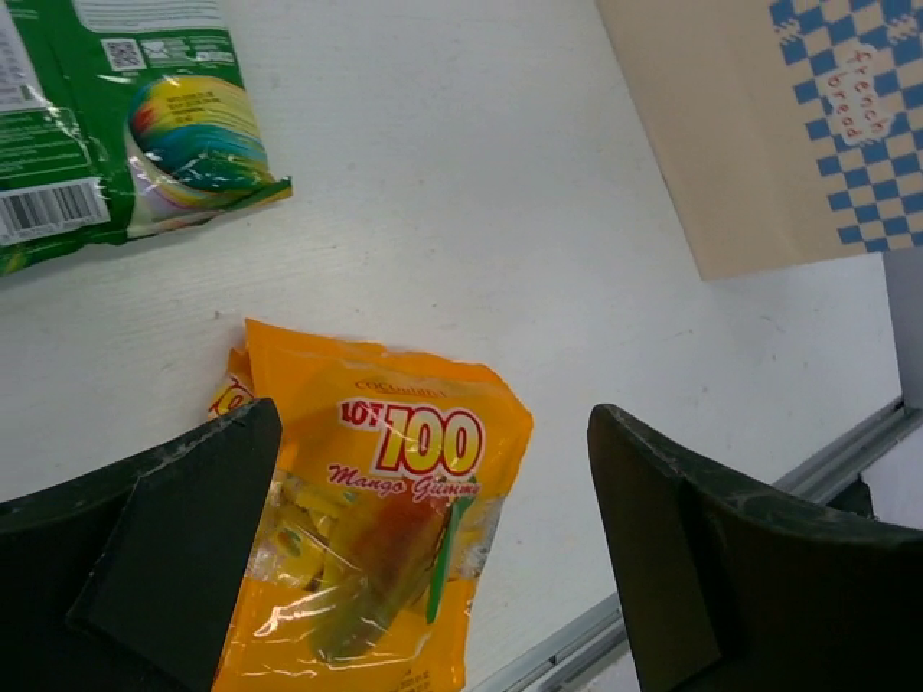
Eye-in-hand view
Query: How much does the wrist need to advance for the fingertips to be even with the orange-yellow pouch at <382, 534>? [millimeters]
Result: 8 millimetres
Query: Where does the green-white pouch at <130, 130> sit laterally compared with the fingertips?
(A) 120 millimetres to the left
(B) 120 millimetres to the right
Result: A
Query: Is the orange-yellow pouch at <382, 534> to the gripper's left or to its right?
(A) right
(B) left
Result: B
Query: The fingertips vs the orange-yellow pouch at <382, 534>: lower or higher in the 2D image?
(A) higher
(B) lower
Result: A
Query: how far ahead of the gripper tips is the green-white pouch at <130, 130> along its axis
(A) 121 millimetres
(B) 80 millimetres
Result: A
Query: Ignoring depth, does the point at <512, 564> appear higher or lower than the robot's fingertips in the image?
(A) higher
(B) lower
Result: B
